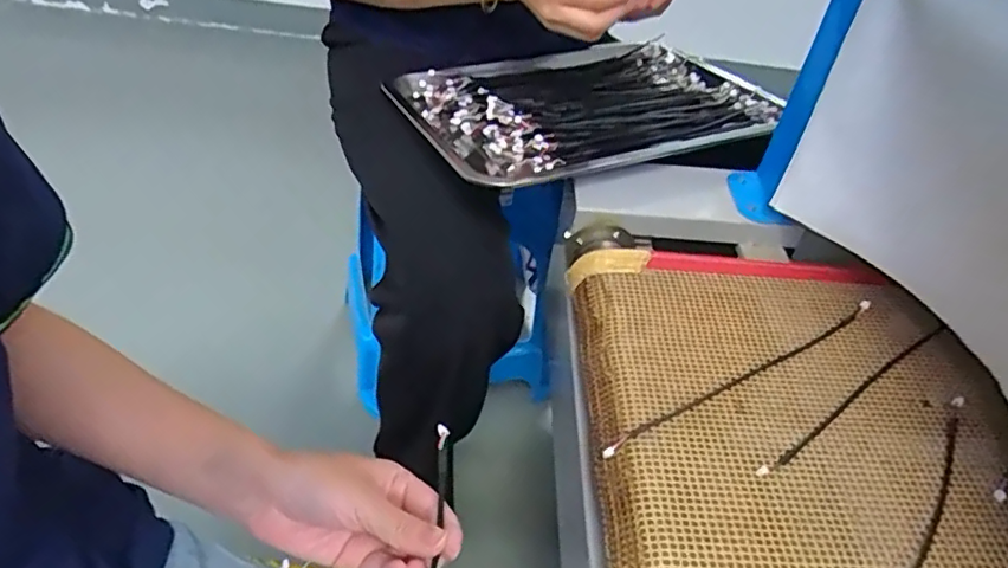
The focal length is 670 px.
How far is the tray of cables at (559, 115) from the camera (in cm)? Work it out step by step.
Edge pixels: (431, 146), (774, 95)
Actual span ≈ 37.9 cm
Apparent span = √((774 - 431)² + (146 - 95)²) = 347 px
Depth = focal length · actual span / apparent span = 670 · 37.9 / 347 = 73.2 cm
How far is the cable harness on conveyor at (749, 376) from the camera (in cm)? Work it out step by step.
Edge pixels: (600, 455), (872, 304)
Actual span ≈ 23.0 cm
Apparent span = √((872 - 600)² + (455 - 304)²) = 311 px
Depth = focal length · actual span / apparent span = 670 · 23.0 / 311 = 49.5 cm
